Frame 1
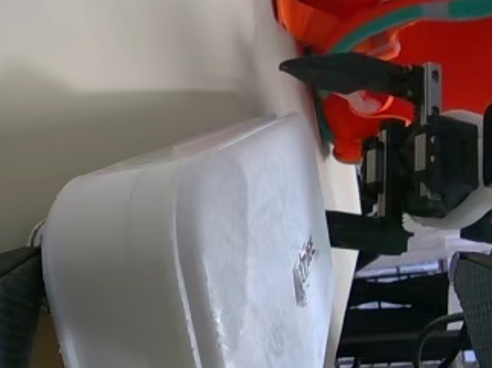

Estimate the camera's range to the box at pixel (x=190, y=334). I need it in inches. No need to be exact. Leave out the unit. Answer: 3
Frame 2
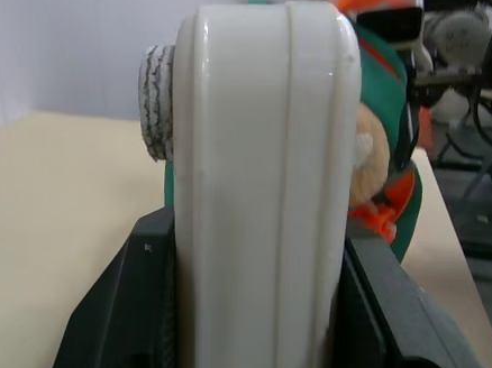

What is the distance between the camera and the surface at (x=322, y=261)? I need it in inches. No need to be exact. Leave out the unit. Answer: 3
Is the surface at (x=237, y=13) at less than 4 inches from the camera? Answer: Yep.
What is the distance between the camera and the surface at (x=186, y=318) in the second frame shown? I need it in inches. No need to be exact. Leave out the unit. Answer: 3
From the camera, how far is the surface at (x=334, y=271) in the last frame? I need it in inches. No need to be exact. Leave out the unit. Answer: 3
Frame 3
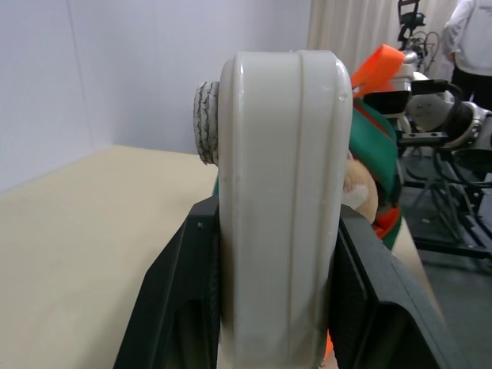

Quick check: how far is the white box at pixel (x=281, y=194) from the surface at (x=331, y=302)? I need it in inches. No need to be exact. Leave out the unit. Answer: 1
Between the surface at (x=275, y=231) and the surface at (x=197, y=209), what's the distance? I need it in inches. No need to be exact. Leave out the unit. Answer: 1
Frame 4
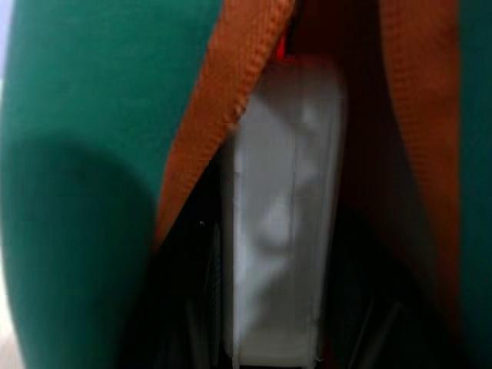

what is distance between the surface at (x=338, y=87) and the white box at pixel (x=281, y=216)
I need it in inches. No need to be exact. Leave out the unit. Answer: 1
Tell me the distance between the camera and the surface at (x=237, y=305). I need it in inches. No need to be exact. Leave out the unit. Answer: 3
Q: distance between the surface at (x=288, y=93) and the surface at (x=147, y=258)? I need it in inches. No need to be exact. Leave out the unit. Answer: 2
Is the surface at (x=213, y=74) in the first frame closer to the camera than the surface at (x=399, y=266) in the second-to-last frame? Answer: Nope.
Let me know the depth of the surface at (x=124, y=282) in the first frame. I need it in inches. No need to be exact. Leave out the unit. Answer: 3
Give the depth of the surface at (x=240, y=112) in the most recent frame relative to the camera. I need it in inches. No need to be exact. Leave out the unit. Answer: 2
